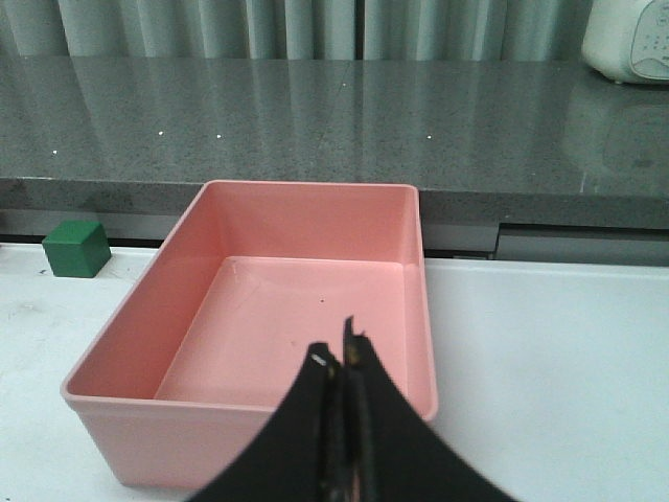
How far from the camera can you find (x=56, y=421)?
432mm

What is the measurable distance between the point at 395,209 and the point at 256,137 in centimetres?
26.0

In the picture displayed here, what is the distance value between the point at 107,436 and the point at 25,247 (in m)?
0.422

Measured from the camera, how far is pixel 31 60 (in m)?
1.152

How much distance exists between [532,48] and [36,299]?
3.361 ft

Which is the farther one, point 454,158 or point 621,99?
point 621,99

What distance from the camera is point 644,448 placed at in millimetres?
401

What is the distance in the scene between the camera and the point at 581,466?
15.29 inches

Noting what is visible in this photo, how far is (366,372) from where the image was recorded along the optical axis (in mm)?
96

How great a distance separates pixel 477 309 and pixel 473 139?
0.270 m

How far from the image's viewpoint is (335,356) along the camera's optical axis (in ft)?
0.338

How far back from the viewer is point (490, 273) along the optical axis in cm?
59.9

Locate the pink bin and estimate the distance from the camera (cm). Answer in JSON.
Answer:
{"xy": [188, 404], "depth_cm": 31.6}

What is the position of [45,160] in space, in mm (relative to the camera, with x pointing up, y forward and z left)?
(100, 662, 364)

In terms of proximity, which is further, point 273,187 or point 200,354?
point 273,187

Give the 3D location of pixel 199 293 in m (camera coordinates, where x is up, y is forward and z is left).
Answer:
(-0.058, 0.546, 0.140)

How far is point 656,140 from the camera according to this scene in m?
0.695

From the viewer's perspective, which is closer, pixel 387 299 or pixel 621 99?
pixel 387 299
